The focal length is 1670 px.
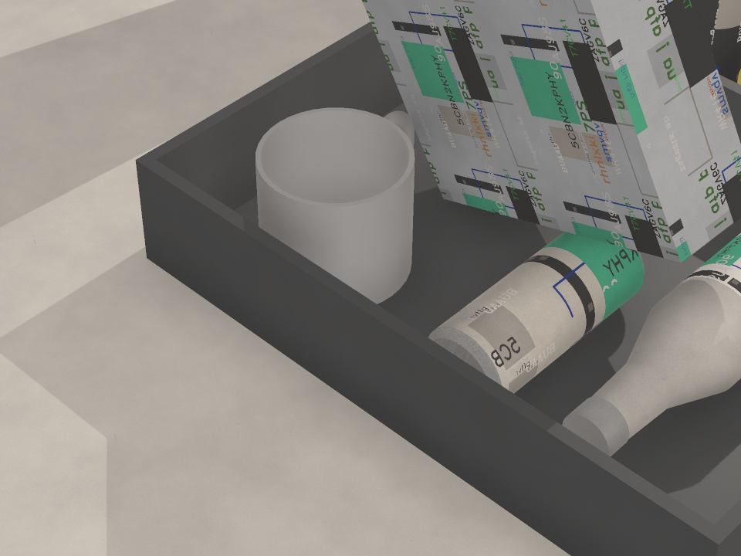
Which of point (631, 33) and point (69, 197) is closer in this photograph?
point (631, 33)

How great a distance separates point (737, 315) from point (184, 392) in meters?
0.302

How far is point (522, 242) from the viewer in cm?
101.2

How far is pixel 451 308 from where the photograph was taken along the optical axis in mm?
969

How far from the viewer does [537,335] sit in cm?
89.2

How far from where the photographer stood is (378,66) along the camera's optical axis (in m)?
1.074

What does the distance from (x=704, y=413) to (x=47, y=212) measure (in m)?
0.417

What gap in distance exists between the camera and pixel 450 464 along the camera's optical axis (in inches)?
34.59

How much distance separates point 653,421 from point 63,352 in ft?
1.084

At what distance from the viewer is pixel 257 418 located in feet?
2.982

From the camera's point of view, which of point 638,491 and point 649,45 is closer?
point 638,491

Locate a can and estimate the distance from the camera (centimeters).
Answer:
(542, 308), 89.8 centimeters

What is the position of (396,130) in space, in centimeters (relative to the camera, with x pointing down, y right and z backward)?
(-8.5, 1.5, -96.3)

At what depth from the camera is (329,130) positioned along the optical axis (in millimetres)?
986

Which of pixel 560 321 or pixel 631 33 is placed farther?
pixel 560 321

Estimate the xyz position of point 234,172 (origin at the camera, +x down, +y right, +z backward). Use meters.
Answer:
(-0.064, -0.083, -1.015)

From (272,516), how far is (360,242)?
166 mm

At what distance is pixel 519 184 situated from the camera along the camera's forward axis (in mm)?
955
